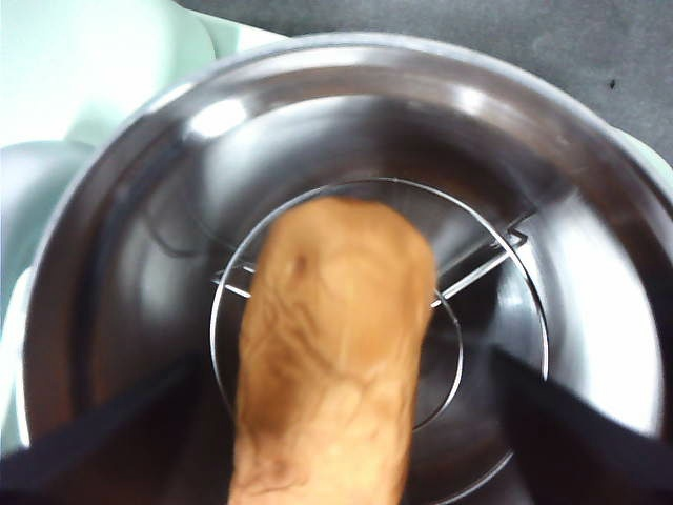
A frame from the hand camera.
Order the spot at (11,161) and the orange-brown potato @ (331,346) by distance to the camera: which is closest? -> The orange-brown potato @ (331,346).
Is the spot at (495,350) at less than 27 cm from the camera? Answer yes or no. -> Yes.
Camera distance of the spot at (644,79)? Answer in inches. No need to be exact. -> 8 in.
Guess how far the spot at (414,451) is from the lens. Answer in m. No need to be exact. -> 0.16 m.
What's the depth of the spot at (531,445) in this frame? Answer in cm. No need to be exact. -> 10 cm.
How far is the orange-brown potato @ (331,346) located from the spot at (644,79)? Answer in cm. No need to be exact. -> 19 cm.
